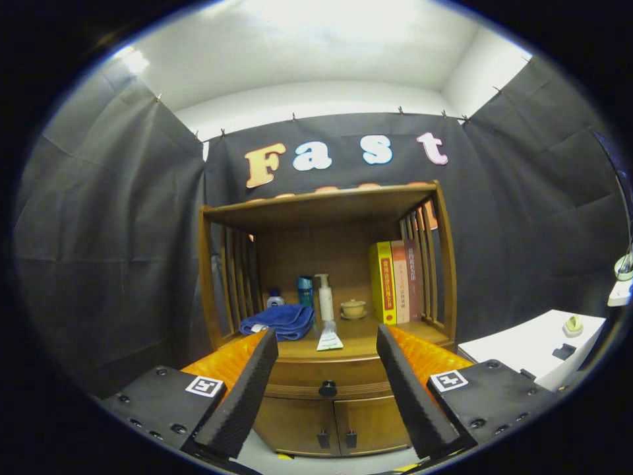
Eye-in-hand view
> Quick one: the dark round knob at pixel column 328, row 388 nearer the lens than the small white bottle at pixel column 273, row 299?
Yes
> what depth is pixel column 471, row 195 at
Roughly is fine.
47 inches
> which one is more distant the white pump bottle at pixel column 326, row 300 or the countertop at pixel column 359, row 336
The white pump bottle
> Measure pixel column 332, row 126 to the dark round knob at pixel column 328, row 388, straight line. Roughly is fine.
69 inches
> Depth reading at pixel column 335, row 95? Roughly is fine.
62 inches
